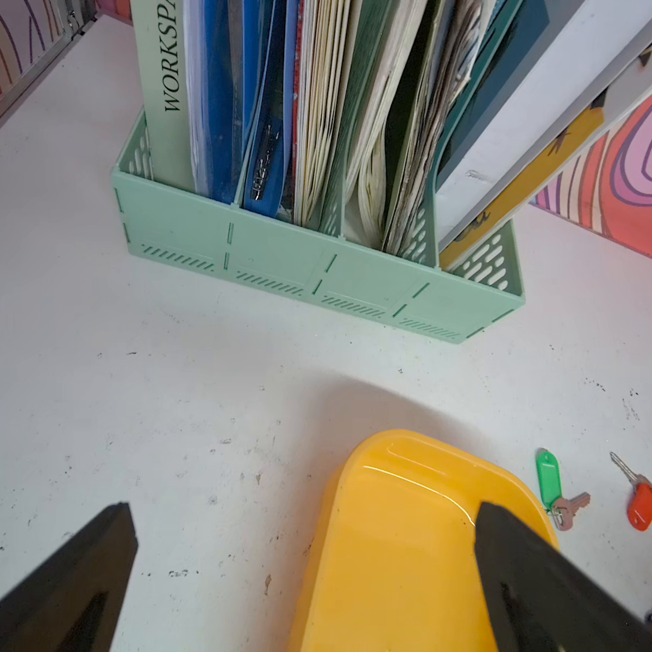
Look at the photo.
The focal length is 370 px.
hand lateral shift for the mint-green file holder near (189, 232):
84 mm to the left
gap fingertips the green tag:
347 mm
Wrist image vertical direction from the gripper axis for the mint-green file holder:
up
the mint-green file holder forward separation from the jaw tips along the approach axis:
211 mm
